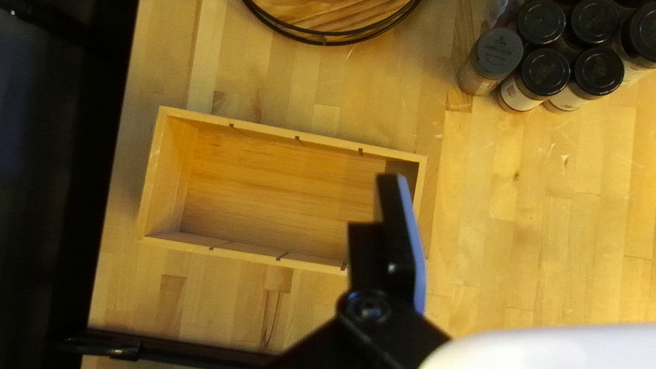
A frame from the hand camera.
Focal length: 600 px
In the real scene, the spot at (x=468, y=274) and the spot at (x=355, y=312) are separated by 54.6 centimeters, point to point.
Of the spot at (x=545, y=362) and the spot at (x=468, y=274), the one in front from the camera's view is the spot at (x=545, y=362).
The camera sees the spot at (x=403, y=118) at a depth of 64.1 centimeters.
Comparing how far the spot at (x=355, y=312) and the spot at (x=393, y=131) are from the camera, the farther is the spot at (x=393, y=131).
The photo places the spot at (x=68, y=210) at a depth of 84.7 centimeters.
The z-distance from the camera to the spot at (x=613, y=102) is 62.7 centimeters.
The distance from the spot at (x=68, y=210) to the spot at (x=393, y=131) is 49.3 centimeters.
